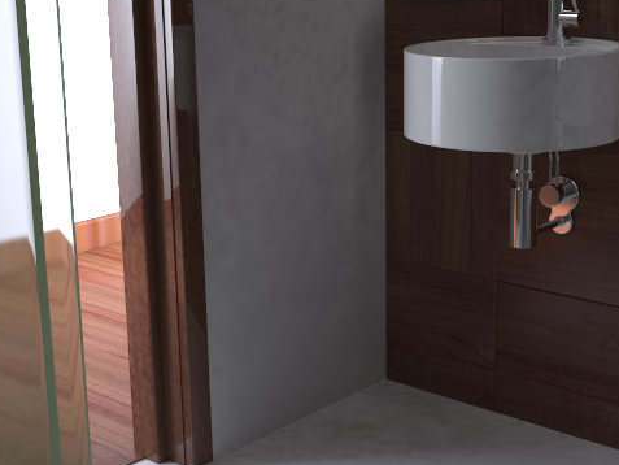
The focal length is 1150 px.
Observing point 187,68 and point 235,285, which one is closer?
point 187,68

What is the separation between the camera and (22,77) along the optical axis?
108cm

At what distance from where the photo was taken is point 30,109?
1.10 meters

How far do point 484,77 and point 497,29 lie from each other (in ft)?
1.53

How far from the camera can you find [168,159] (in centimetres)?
228

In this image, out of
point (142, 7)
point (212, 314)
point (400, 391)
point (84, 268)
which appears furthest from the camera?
point (84, 268)

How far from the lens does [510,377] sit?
2667 millimetres

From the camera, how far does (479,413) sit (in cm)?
271

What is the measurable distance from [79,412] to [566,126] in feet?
3.90

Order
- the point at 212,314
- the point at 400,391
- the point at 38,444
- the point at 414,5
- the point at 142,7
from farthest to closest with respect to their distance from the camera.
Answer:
the point at 400,391, the point at 414,5, the point at 212,314, the point at 142,7, the point at 38,444

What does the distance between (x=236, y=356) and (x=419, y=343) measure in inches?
21.3

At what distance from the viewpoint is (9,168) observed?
3.57 ft

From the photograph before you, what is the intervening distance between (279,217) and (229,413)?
440mm

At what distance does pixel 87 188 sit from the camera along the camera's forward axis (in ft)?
13.5

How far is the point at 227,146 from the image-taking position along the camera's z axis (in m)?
2.36

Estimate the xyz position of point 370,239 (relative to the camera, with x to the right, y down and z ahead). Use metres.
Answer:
(0.14, 0.02, 2.78)

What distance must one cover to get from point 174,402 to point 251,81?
2.28 feet

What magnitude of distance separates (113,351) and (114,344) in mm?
52

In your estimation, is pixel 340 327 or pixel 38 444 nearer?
pixel 38 444

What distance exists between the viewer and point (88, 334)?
3.25m

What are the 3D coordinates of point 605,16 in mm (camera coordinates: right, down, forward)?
(584, -428, 2333)

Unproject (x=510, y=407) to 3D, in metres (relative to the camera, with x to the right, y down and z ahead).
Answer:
(0.46, 0.40, 2.68)
